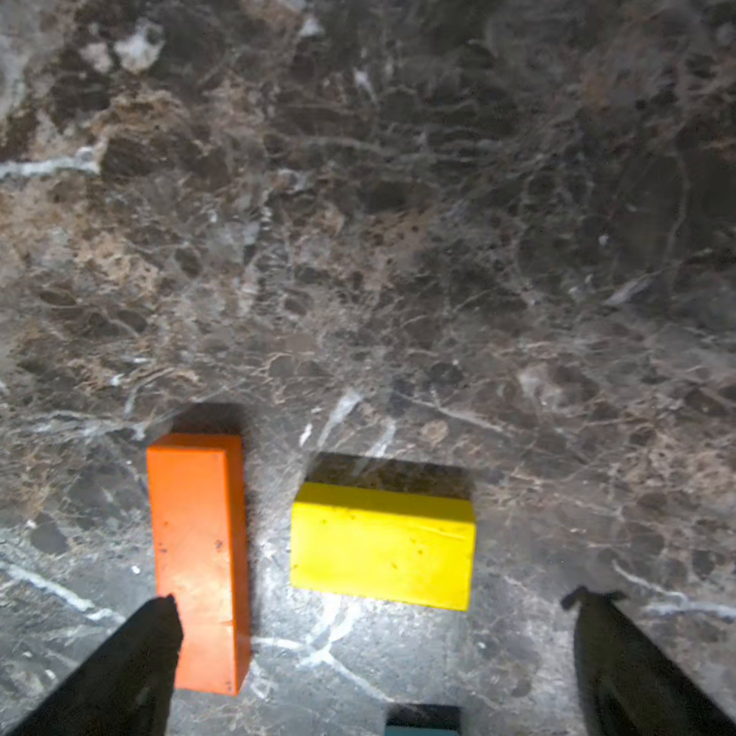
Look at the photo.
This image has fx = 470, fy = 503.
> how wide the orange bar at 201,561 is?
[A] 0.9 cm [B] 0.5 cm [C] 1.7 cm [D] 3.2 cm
D
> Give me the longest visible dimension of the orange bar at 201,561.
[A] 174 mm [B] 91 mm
B
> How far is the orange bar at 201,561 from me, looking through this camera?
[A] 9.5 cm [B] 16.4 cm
B
